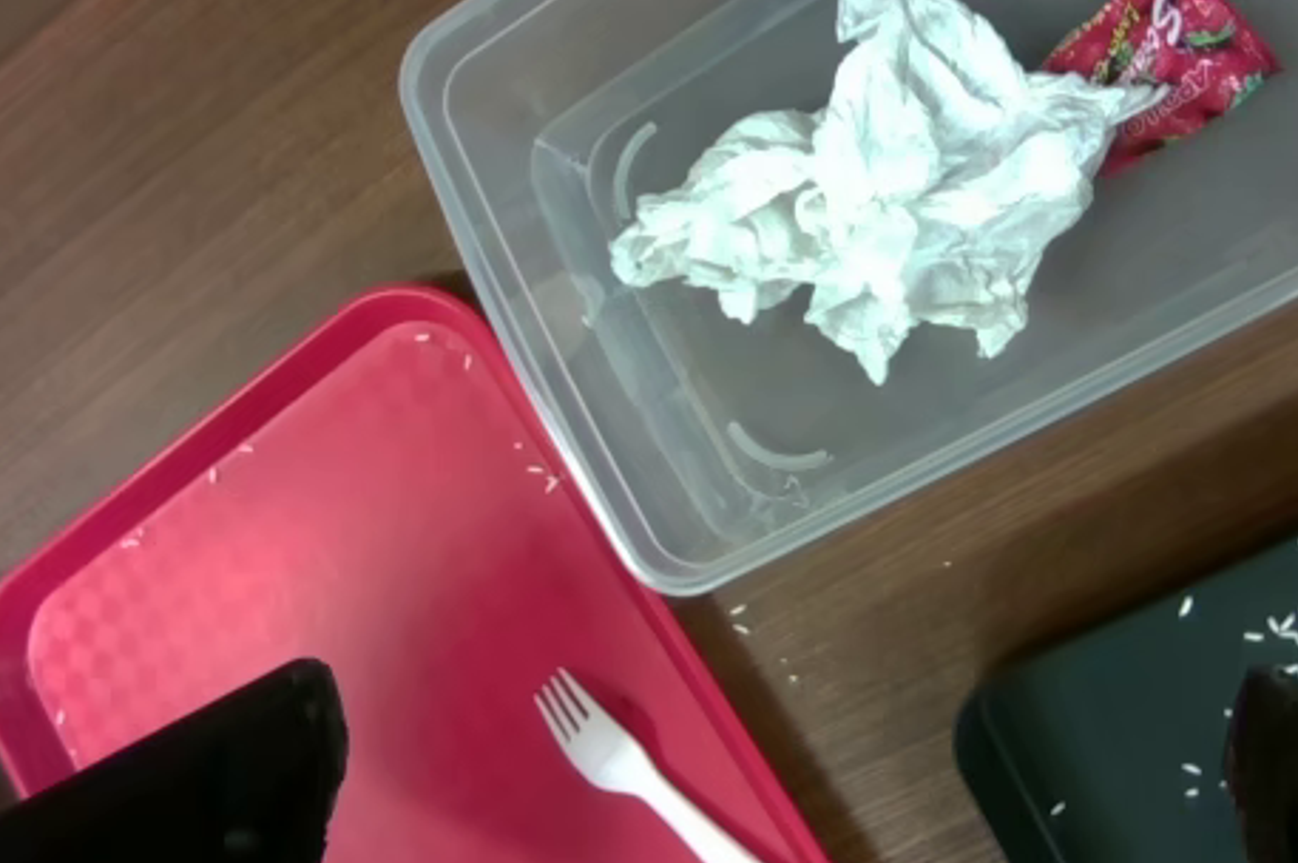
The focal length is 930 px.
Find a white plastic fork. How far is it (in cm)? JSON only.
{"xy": [606, 753], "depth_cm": 35.5}
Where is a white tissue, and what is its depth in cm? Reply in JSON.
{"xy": [896, 197], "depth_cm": 30.4}
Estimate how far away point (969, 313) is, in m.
0.30
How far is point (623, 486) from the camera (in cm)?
26.2
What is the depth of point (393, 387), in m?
0.38
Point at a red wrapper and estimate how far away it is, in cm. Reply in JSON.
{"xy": [1168, 35], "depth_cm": 30.6}
